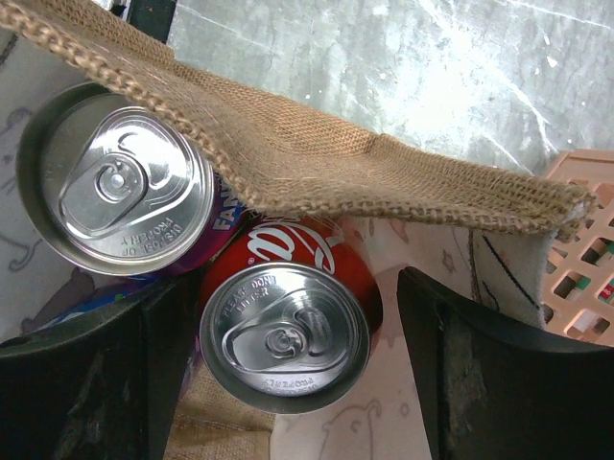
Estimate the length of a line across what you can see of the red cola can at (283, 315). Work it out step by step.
Real span ~ 5.7 cm
Edge pixels: (202, 315), (382, 315)
Span in the image = 382 - 202 = 180 px
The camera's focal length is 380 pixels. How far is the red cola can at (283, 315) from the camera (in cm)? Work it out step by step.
Depth = focal length * real span / span in the image = 380 * 5.7 / 180 = 12.0 cm
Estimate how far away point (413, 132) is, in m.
0.222
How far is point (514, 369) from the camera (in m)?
0.067
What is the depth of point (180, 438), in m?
0.213
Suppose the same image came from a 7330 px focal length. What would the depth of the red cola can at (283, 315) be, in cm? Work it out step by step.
Depth = focal length * real span / span in the image = 7330 * 5.7 / 180 = 232.1 cm
